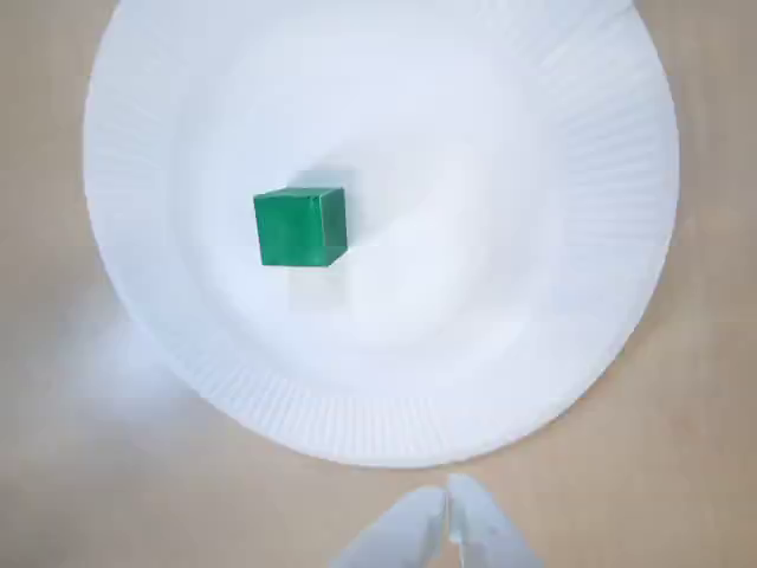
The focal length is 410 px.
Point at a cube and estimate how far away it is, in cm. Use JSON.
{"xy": [302, 226], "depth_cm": 12.2}
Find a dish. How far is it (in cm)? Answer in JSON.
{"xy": [590, 355], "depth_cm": 13.1}
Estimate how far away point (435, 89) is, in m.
0.12
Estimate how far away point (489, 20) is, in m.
0.11
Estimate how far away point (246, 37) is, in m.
0.13
